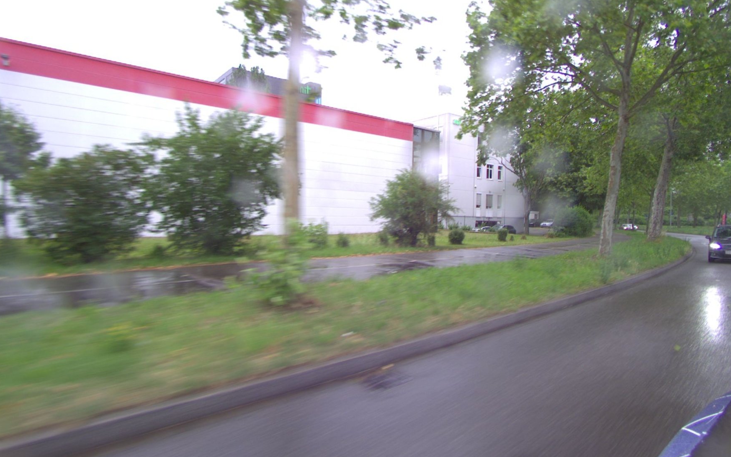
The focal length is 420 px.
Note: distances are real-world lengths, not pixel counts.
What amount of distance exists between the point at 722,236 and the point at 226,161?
20871mm

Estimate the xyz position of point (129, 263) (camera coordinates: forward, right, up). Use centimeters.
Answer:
(1057, -603, -86)

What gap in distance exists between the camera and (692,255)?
811 inches

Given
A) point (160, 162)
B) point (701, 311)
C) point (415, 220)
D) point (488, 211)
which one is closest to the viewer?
point (701, 311)

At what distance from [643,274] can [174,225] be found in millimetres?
14171

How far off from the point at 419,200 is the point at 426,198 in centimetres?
35

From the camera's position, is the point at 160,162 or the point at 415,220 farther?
the point at 415,220

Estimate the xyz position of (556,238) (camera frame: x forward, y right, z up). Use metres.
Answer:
(31.62, 14.47, -0.74)

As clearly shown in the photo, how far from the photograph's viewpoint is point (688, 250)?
21553mm

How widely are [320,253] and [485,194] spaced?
148ft

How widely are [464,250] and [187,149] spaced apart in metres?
12.1

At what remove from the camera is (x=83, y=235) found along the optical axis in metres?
10.1

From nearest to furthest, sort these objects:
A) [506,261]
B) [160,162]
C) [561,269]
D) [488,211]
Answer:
[160,162]
[561,269]
[506,261]
[488,211]

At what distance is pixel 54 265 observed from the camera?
31.5 feet

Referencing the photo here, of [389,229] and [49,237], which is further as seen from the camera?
[389,229]

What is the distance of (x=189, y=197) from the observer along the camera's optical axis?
1170 centimetres

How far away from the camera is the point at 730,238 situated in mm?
18112

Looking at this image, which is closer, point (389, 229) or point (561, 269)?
point (561, 269)

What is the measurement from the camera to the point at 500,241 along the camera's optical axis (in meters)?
25.1

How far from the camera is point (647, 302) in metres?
8.45

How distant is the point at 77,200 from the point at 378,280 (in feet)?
24.6

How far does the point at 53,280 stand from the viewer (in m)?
8.60

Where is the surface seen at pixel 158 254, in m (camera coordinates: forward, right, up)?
(11.61, -5.82, -0.70)
